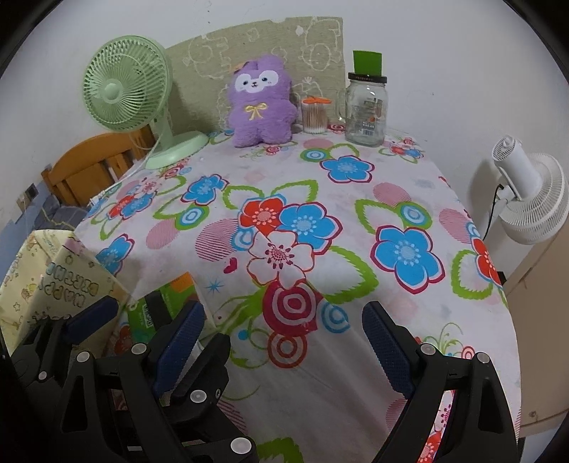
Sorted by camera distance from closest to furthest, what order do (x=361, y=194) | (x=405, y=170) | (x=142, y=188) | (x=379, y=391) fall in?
1. (x=379, y=391)
2. (x=361, y=194)
3. (x=405, y=170)
4. (x=142, y=188)

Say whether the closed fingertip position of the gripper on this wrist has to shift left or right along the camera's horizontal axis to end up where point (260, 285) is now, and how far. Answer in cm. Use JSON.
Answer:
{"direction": "left", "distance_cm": 2.1}

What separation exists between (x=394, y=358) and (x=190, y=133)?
60.3 centimetres

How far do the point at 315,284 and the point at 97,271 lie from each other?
207mm

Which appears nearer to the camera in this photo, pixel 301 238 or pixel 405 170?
pixel 301 238

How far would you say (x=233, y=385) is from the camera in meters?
0.13

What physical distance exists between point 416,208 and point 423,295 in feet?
0.41

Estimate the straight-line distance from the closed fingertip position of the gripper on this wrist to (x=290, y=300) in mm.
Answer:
48

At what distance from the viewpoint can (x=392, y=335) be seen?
0.08 metres

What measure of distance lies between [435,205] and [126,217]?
1.540 feet

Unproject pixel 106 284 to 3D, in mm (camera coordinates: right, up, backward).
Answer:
(-173, -40, -161)

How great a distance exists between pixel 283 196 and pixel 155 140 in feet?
1.83

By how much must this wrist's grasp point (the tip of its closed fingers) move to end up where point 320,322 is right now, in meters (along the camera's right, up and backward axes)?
(0.028, -0.024, -0.031)

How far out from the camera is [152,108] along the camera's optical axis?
30.4 cm

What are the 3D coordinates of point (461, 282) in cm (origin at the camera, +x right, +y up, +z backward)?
(17.7, -3.8, -16.1)

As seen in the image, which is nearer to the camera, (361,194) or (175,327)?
(175,327)

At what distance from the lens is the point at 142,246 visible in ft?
0.80

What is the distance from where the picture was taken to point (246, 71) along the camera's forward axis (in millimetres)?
350

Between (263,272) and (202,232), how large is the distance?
9.8 centimetres

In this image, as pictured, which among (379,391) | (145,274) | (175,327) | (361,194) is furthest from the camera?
(361,194)

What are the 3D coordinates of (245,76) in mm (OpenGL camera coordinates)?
(-77, 346, -350)

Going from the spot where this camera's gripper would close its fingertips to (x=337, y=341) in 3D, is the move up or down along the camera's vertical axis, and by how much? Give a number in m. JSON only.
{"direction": "down", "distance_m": 0.036}

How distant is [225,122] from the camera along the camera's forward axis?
1.654 feet

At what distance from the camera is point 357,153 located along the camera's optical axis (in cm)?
34.5

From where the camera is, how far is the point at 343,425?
0.10 m

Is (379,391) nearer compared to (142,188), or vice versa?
(379,391)

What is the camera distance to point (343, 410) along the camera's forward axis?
11.2 cm
